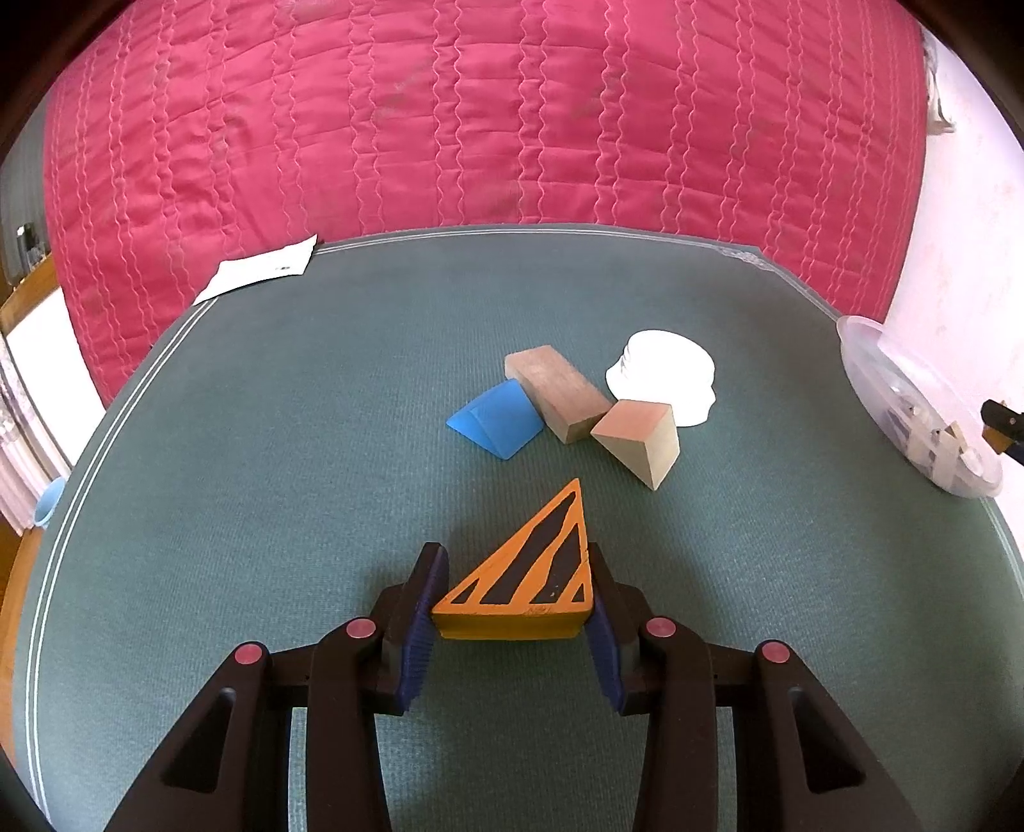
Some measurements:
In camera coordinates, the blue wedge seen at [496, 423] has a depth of 17.2 cm.
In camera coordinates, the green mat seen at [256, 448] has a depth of 17.5 cm.
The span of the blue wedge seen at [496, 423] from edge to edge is 3.2 cm.
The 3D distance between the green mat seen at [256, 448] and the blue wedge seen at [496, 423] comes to 12.7 cm.
